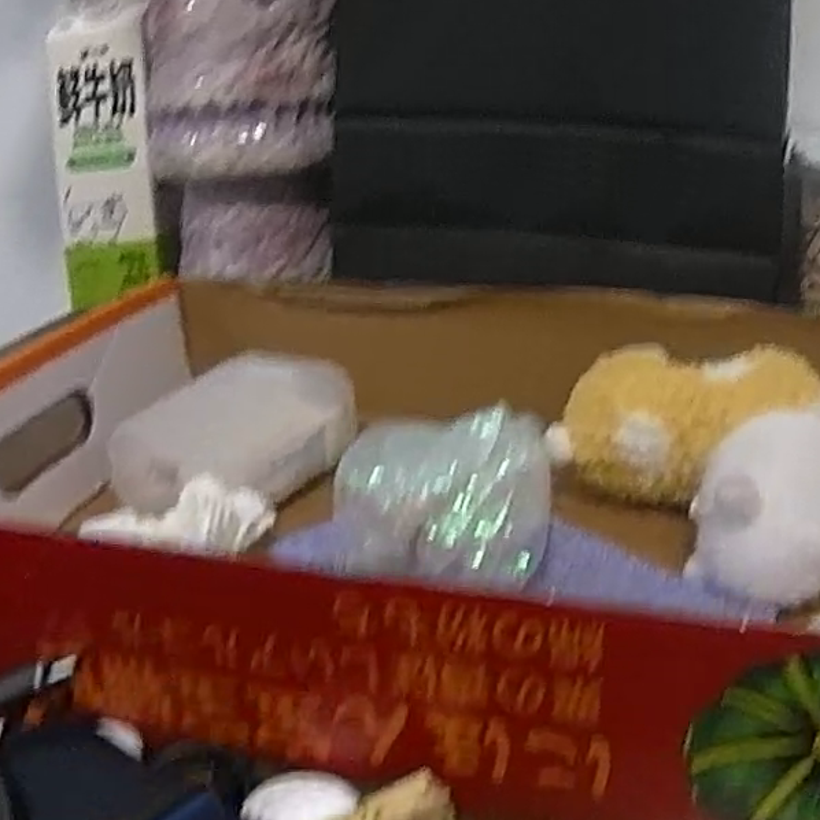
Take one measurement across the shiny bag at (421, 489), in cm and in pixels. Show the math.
Physical span ≈ 6.5 cm
Endpoints: (335, 483), (549, 500)
Span in pixels = √((549 - 335)² + (500 - 483)²) = 215 px
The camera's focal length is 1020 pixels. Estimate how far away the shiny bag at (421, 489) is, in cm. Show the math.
Distance = focal length · physical span / span in pixels = 1020 · 6.5 / 215 = 30.8 cm
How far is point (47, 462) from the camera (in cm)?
36.3
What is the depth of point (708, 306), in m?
0.403
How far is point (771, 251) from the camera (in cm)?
52.1
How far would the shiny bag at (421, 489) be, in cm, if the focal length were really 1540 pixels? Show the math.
Distance = focal length · physical span / span in pixels = 1540 · 6.5 / 215 = 46.6 cm
